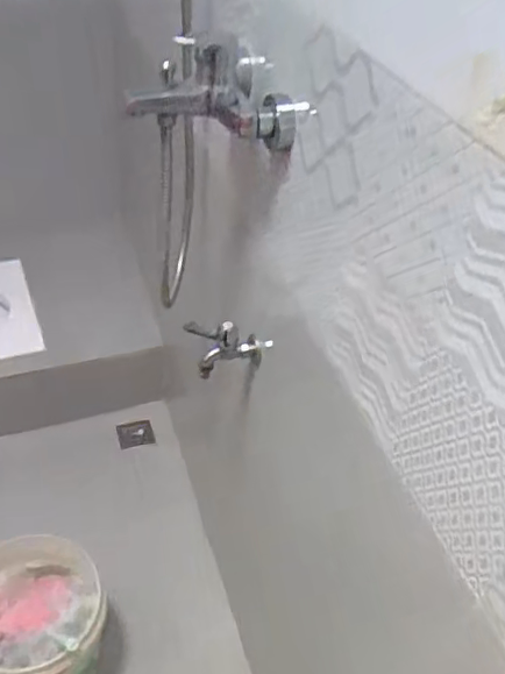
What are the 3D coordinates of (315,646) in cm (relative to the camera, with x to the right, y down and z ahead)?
(15.9, 77.9, 166.4)

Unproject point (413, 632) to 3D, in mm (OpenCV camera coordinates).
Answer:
(376, 692, 1557)

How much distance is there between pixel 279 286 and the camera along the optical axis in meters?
1.07

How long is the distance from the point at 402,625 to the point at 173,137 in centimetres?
127.7

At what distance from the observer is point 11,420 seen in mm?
1613

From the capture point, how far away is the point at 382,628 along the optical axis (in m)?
1.60

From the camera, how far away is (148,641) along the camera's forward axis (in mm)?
1312

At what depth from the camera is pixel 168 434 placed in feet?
5.50

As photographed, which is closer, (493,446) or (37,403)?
(493,446)

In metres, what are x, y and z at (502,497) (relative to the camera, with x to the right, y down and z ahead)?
(0.176, 0.113, 0.472)

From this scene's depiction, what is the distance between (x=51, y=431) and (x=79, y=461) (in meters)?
0.11

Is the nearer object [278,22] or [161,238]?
[278,22]

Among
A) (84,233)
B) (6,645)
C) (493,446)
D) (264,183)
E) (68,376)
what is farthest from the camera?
(68,376)

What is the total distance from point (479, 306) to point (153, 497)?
124.5 centimetres

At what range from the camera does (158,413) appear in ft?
5.56

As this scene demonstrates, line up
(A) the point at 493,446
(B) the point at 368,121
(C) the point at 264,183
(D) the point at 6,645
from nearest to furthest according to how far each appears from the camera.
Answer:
(A) the point at 493,446
(B) the point at 368,121
(C) the point at 264,183
(D) the point at 6,645

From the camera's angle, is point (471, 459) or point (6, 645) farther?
point (6, 645)

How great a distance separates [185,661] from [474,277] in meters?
1.14

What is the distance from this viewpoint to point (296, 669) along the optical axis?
1.64 metres

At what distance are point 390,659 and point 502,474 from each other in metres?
1.29

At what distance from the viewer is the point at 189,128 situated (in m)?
0.81

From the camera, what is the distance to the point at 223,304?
3.986 feet

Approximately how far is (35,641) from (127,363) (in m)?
0.69
